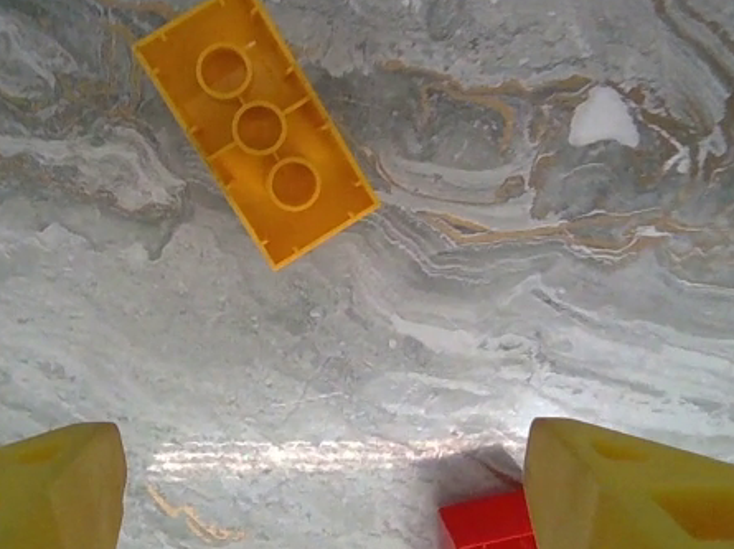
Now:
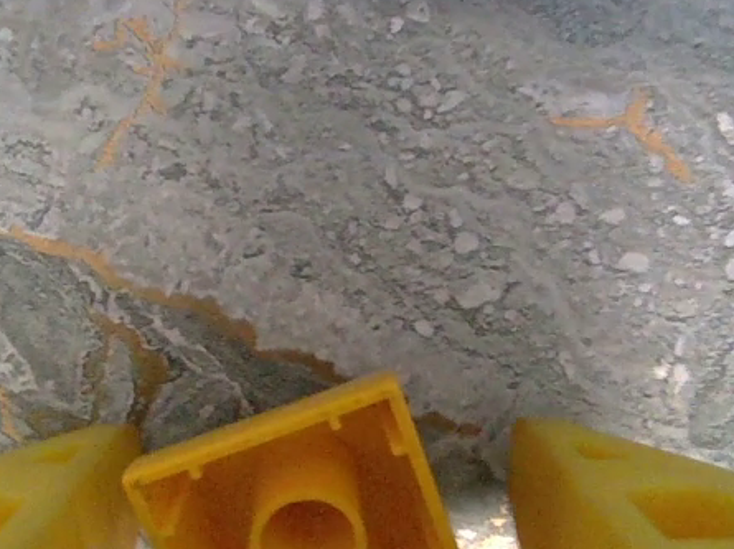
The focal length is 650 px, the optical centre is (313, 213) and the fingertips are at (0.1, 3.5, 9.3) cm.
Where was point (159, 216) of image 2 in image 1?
out of view
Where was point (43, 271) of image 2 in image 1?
[71, 3]
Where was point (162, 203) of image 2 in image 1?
out of view
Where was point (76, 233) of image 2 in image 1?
out of view
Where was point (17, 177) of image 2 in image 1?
out of view
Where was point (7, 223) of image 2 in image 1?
out of view
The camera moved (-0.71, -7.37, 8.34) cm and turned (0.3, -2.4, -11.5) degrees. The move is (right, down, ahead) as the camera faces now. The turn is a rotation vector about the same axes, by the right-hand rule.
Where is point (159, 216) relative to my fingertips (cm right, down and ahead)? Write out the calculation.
Same point in image 1: out of view, so can't triangulate
Estimated depth ≈ 8.9 cm
Right of the camera = (x − centre x) × depth ÷ focal length = (159 − 313) × 8.9 ÷ 650 = -2.1 cm
Down from the camera = (y − centre y) × depth ÷ focal length = (216 − 213) × 8.9 ÷ 650 = 0.0 cm
Offset = (right, down, depth) − fingertips = (-2.1, 0.0, 8.9) − (0.1, 3.5, 9.3) = (-2.2, -3.5, -0.4) cm
Between the fingers? no
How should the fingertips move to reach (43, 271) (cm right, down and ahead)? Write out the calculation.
Same point in image 1: (71, 3)
Lens distortion: small
Corrected for the turn = (71, 3) rotated by (-0.3, 2.4, 11.5) degrees = (147, -31)
Parallax in y = -31 − 271 = -302 px
Pixels from centre = -31 − 213 = -244 px
Depth = (focal length × move down − pixels from centre × move ahead) ÷ parallax = (650 × (-7.37) − (-244) × 8.34) ÷ (-302) = (-4790.5 − (-2034.96)) ÷ (-302) = -2755.54 ÷ (-302) = 9.1 cm
Right of the camera = (x − centre x) × depth ÷ focal length = (43 − 313) × 9.1 ÷ 650 = -3.8 cm
Down from the camera = (y − centre y) × depth ÷ focal length = (271 − 213) × 9.1 ÷ 650 = 0.8 cm
Offset = (right, down, depth) − fingertips = (-3.8, 0.8, 9.1) − (0.1, 3.5, 9.3) = (-3.9, -2.7, -0.2) cm
Between the fingers? no
